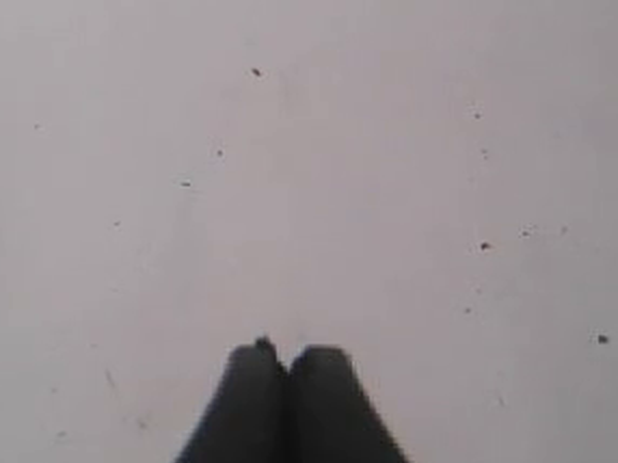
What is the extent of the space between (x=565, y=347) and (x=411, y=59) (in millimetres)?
130

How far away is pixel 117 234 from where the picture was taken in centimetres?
33.4

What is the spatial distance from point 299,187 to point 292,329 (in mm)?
56

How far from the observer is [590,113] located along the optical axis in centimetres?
34.0

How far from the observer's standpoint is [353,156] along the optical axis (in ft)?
1.12

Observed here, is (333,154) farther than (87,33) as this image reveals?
No

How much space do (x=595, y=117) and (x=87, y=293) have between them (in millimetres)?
167

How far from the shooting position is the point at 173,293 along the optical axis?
31.5cm

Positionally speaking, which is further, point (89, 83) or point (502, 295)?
point (89, 83)

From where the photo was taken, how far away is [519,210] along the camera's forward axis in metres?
0.32

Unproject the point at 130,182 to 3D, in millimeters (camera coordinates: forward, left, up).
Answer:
(350, 59, 16)

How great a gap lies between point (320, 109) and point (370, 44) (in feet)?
0.12

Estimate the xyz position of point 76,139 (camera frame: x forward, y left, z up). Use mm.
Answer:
(369, 81, 32)

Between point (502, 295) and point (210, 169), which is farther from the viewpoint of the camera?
point (210, 169)

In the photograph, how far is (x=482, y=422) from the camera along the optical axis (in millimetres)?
270

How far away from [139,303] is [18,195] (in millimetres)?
71

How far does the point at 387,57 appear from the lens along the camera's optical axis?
1.225 feet

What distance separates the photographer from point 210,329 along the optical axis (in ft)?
1.00

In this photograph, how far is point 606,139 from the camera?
0.33 meters

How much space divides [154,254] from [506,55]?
0.14m

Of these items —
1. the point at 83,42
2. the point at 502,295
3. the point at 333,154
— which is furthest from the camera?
the point at 83,42

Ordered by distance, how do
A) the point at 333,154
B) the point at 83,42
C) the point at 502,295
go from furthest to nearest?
the point at 83,42
the point at 333,154
the point at 502,295

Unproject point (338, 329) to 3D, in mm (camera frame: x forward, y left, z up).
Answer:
(297, -8, -27)
